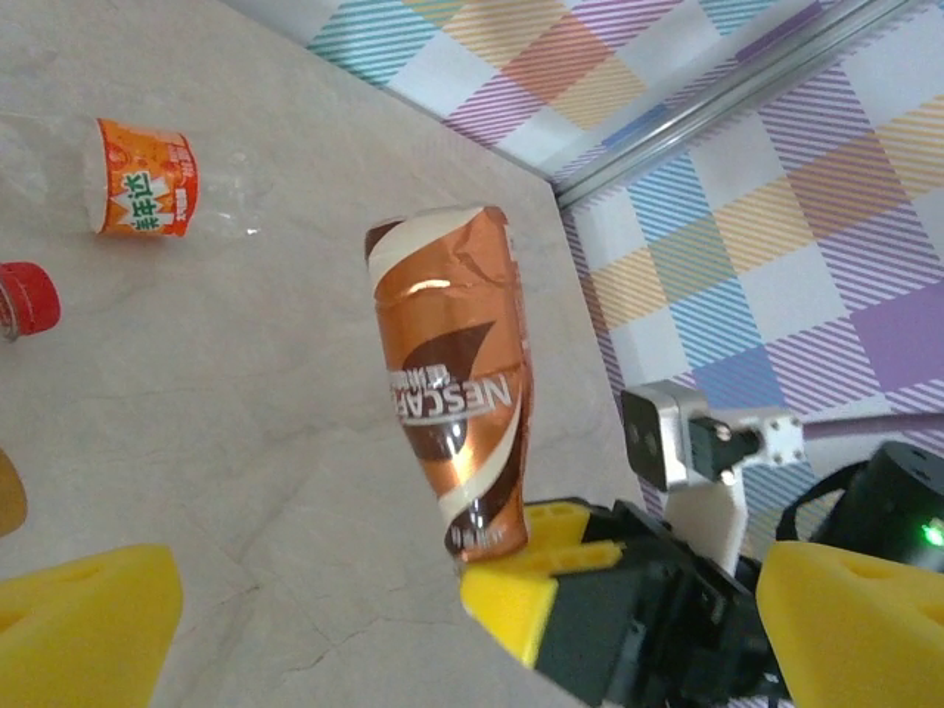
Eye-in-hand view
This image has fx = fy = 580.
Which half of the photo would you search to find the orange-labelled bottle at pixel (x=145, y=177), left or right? left
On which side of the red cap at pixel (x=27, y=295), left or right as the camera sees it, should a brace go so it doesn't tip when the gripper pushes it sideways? left
